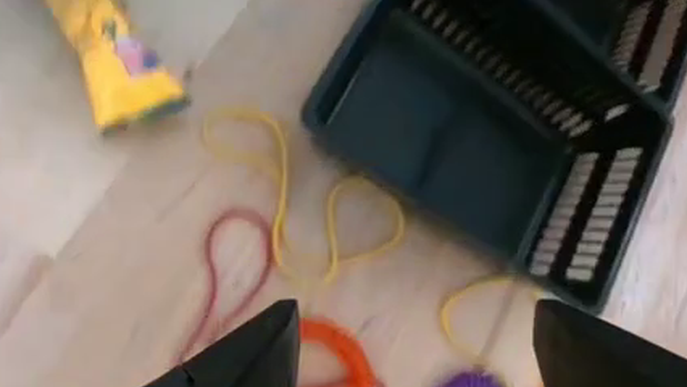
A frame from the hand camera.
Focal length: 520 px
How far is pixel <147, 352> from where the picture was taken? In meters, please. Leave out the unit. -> 0.207
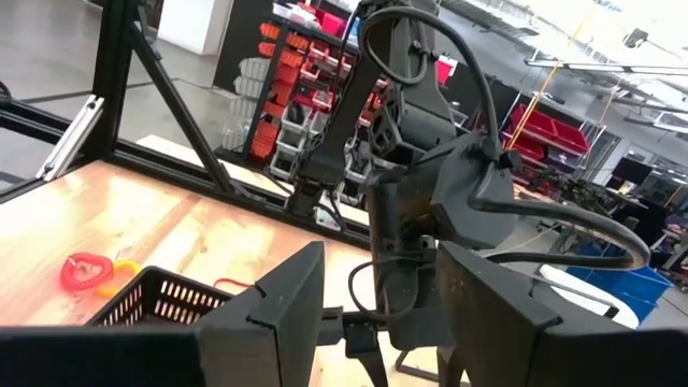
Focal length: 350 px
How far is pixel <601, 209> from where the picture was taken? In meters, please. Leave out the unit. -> 2.477
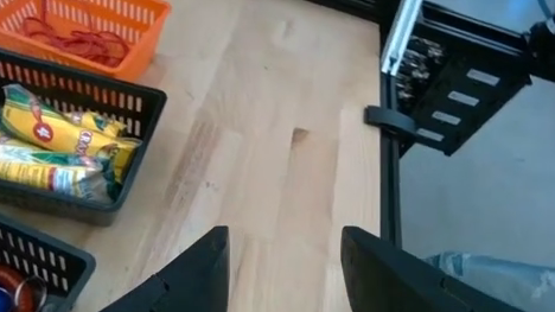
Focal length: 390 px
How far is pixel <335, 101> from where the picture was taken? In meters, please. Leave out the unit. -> 0.432
